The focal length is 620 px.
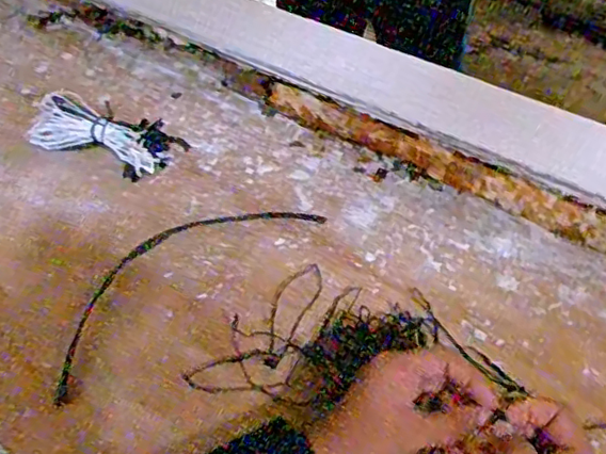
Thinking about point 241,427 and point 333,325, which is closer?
point 241,427

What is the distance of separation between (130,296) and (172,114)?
0.838 ft

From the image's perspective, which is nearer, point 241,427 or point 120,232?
point 241,427

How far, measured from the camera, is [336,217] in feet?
2.03

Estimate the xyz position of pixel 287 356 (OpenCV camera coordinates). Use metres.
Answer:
(-0.013, 0.105, 0.502)

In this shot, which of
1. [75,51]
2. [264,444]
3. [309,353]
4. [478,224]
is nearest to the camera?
[264,444]

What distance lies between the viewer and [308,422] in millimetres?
464

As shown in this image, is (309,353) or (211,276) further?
(211,276)

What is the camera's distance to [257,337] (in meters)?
0.51

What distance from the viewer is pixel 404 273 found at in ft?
1.87

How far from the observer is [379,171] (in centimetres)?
66.4

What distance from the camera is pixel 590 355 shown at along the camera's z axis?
1.722 feet

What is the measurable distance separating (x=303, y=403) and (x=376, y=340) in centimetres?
8.0

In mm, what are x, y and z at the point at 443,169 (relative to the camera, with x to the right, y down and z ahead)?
(142, -58, 635)

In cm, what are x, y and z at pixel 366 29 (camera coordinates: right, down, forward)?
(10.2, -32.0, 101.2)

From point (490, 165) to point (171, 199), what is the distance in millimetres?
316

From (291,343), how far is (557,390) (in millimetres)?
215

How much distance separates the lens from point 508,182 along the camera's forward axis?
2.010ft

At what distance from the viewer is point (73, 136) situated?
0.63 meters

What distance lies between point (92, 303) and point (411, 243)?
296mm

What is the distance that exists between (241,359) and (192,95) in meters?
0.37

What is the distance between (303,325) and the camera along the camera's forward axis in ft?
1.72

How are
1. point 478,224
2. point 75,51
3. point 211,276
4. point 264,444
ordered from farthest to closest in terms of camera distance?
point 75,51 → point 478,224 → point 211,276 → point 264,444
